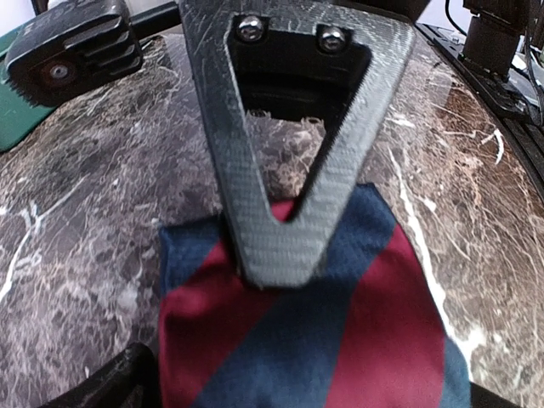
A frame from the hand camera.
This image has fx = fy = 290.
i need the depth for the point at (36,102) 9.1 centimeters, roughly.
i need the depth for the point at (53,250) 13.0 centimeters, roughly.
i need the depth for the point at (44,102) 9.4 centimeters, roughly.
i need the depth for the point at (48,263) 12.4 centimeters, roughly.
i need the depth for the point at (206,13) 6.6 centimeters, roughly.
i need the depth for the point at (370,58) 7.0 centimeters, roughly.
